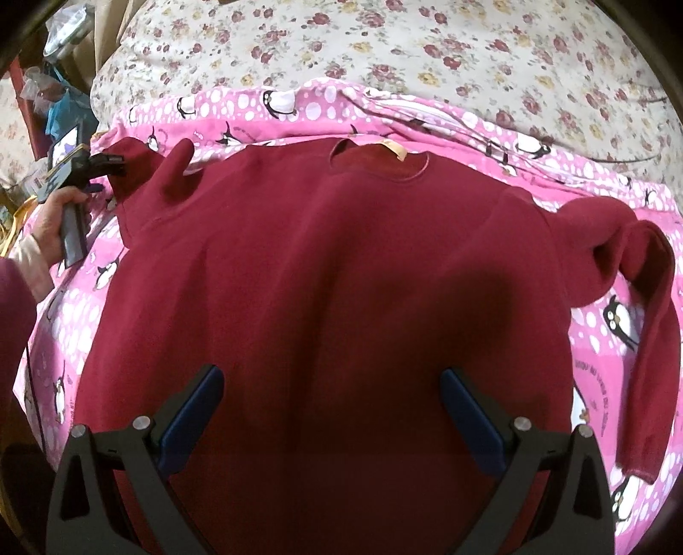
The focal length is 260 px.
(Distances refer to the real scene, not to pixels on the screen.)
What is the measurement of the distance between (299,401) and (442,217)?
0.145 m

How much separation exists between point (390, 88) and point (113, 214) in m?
0.400

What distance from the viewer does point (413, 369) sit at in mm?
109

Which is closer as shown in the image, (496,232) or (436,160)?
(496,232)

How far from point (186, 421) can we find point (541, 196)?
0.356 m

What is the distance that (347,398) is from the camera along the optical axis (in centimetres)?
10.6

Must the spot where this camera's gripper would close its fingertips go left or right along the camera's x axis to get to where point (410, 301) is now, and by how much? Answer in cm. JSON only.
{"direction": "right", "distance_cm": 3.9}

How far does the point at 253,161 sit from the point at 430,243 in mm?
206

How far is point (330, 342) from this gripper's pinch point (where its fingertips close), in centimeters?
1.4

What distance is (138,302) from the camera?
14.5 centimetres

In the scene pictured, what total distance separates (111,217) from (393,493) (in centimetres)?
41.7

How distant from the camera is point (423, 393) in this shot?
103mm

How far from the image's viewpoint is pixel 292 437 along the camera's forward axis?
0.328 ft

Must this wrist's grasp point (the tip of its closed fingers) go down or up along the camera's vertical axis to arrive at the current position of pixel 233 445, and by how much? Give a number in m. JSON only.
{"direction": "down", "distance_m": 0.032}

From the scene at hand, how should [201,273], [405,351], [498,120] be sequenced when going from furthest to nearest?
[498,120], [201,273], [405,351]

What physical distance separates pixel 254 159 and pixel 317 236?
0.164 m

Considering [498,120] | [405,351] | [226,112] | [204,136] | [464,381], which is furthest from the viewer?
[204,136]

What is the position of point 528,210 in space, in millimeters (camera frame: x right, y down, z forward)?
(120, -49, 119)

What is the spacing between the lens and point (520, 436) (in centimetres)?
5.4

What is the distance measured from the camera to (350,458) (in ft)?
0.304

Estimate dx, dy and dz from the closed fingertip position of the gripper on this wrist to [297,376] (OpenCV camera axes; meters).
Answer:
(-0.016, 0.001, -0.017)

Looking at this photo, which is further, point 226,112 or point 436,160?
point 226,112

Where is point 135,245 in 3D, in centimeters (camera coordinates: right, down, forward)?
(-16.9, -4.0, 17.8)

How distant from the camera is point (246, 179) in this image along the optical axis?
0.721 feet

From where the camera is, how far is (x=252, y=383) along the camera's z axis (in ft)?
0.366

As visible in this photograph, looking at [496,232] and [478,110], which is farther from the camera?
[478,110]

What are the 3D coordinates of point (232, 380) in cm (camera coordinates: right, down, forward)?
(-4.7, 4.3, 11.5)
